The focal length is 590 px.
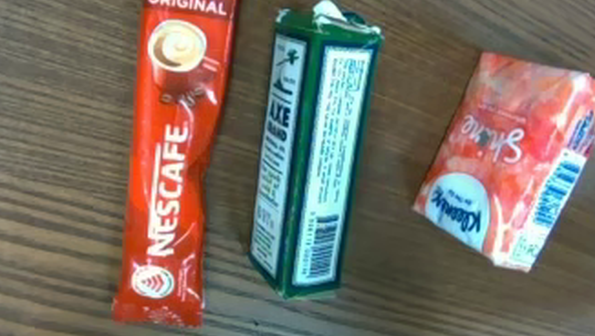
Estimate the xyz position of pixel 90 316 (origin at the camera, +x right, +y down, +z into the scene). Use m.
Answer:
(-0.079, 0.056, 0.220)

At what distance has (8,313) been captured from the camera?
0.207 metres

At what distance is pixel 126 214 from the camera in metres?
0.212

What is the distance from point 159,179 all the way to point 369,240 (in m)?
0.103

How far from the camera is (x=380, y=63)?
0.767 ft

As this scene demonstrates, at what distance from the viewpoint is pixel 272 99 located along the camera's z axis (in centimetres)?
20.7

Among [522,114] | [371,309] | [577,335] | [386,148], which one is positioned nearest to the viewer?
[522,114]

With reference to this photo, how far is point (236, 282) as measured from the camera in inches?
9.48

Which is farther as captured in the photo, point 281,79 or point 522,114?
point 522,114

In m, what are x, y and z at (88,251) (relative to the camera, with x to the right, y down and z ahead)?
(-0.076, 0.030, 0.211)

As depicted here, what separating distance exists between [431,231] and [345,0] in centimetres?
11.4

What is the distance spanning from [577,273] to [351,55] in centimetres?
21.3

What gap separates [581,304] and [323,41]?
0.797 ft

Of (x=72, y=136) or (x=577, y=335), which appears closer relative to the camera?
(x=72, y=136)

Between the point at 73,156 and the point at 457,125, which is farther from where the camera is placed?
the point at 457,125

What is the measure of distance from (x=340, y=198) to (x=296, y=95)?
0.039 m

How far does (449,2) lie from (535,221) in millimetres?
91

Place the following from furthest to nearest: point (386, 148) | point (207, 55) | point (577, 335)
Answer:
point (577, 335) > point (386, 148) > point (207, 55)

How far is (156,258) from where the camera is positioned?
8.22 inches

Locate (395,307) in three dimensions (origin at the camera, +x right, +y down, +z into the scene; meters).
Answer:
(0.046, 0.066, 0.280)

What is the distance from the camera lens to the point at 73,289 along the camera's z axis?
21.4 centimetres

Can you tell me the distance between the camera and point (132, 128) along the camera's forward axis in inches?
7.99

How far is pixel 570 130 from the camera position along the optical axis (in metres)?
0.210
